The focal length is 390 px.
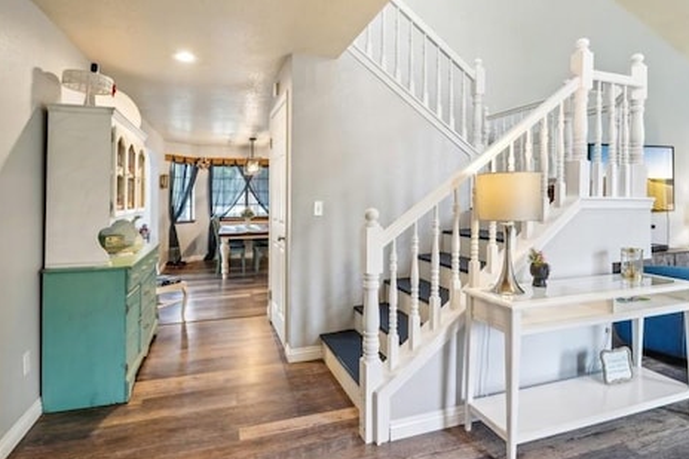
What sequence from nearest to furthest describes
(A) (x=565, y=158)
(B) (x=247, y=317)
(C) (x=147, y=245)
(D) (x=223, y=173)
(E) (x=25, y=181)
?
1. (E) (x=25, y=181)
2. (A) (x=565, y=158)
3. (C) (x=147, y=245)
4. (B) (x=247, y=317)
5. (D) (x=223, y=173)

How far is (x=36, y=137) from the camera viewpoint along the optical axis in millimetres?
2165

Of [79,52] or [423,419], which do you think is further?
[79,52]

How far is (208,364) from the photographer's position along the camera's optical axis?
3029mm

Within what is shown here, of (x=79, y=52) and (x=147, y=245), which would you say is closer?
(x=79, y=52)

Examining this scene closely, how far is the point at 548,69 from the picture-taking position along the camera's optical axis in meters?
5.06

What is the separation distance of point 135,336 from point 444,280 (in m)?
2.15

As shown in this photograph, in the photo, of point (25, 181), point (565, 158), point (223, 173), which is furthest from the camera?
point (223, 173)

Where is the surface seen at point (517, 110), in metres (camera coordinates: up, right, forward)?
(1.07, 1.54, 3.40)

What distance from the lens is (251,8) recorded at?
2.15 metres

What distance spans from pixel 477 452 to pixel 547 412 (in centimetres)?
43

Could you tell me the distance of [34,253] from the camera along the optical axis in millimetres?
2185

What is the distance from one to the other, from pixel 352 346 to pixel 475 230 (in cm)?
126

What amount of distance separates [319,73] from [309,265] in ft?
4.87

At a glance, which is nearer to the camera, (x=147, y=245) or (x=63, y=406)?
(x=63, y=406)

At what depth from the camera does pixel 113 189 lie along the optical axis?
2630 mm

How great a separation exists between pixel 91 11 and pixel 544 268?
2927 millimetres

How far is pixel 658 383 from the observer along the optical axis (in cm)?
236

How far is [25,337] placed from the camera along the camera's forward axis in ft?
6.89

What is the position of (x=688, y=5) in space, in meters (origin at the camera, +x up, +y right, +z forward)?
(2.96, 4.52, 4.97)

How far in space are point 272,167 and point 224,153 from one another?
4.72 meters

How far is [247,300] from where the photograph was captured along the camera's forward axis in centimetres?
481

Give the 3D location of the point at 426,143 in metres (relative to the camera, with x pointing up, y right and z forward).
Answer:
(0.75, 0.71, 3.30)
